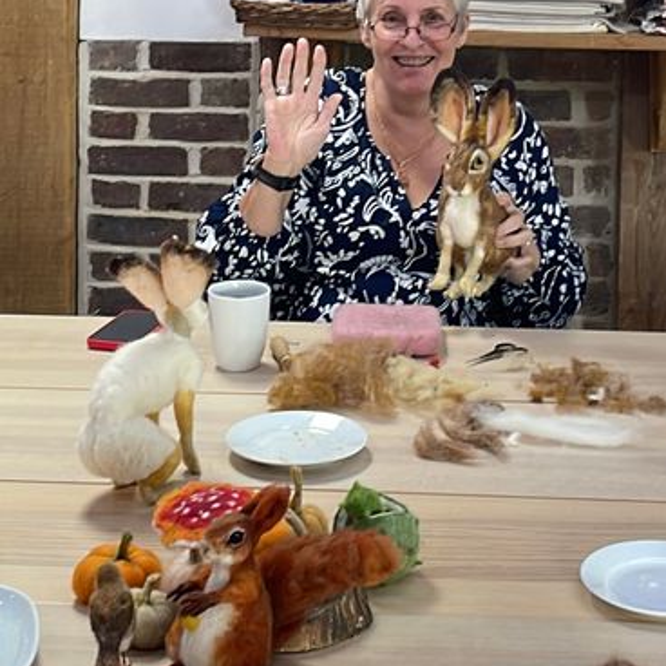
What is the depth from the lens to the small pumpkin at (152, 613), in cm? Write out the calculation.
Edge pixels: (156, 574), (150, 652)
Real span across the line of sight ≈ 6.3 cm
Span in the image = √((156 - 150)² + (652 - 574)²) = 78 px
Focal length ≈ 1510 px
Distance = focal length × real span / span in the image = 1510 × 6.3 / 78 = 122.0 cm
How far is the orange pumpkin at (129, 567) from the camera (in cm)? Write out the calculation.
Edge pixels: (71, 591), (155, 553)
Real span across the line of sight ≈ 7.8 cm
Span in the image = √((155 - 71)² + (591 - 553)²) = 92 px
Distance = focal length × real span / span in the image = 1510 × 7.8 / 92 = 128.0 cm
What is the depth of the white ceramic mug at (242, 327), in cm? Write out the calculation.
Edge pixels: (238, 280), (238, 373)
Real span across the line of sight ≈ 11.7 cm
Span in the image = 373 - 280 = 93 px
Distance = focal length × real span / span in the image = 1510 × 11.7 / 93 = 190.0 cm
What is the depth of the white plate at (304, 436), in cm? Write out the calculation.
Edge pixels: (225, 439), (368, 439)
Real span across the line of sight ≈ 15.5 cm
Span in the image = 368 - 225 = 143 px
Distance = focal length × real span / span in the image = 1510 × 15.5 / 143 = 163.7 cm
